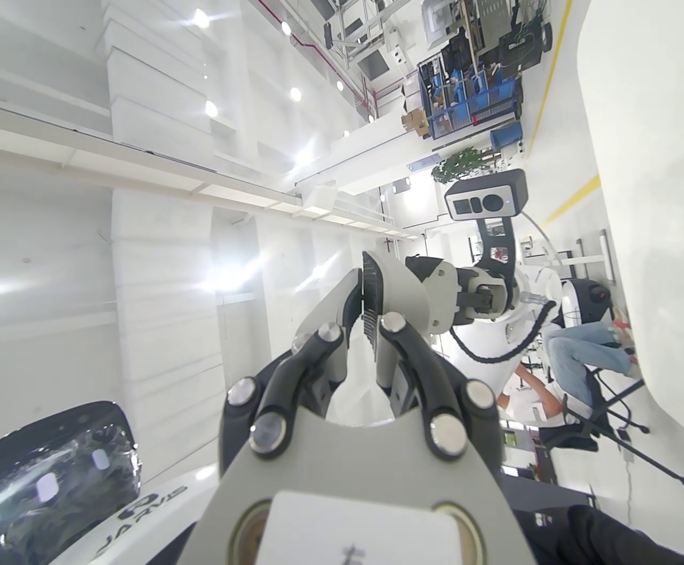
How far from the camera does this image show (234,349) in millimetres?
4723

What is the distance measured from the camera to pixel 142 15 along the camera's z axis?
3269 millimetres

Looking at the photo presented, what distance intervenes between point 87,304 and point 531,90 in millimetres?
7091

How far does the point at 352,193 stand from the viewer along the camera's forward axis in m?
6.595

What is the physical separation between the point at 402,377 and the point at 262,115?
6.280 meters

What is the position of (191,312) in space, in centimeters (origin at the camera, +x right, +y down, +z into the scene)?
(-295.8, 83.6, 410.8)

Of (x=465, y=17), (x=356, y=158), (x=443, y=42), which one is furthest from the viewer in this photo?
(x=356, y=158)

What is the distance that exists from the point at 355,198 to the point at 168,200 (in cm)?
437.7

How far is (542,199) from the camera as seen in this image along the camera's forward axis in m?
3.838

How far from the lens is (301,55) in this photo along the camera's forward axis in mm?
5647

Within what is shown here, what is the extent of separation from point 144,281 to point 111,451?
452.3cm

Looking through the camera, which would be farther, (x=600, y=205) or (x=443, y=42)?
(x=443, y=42)

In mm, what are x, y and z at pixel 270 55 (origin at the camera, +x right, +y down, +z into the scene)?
(-1986, -4473, 5116)

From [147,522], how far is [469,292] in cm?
39.8

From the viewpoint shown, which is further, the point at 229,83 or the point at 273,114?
the point at 273,114

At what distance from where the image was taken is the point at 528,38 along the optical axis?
2.720m

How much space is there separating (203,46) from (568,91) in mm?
5451

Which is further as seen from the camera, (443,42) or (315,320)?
(443,42)

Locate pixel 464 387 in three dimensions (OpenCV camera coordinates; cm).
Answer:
(3.1, 3.7, 7.1)

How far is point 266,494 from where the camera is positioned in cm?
5.0

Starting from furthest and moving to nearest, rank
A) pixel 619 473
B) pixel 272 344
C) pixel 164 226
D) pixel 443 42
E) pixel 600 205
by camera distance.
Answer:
1. pixel 272 344
2. pixel 164 226
3. pixel 443 42
4. pixel 619 473
5. pixel 600 205

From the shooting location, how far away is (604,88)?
1.154 feet

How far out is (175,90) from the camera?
3.693m
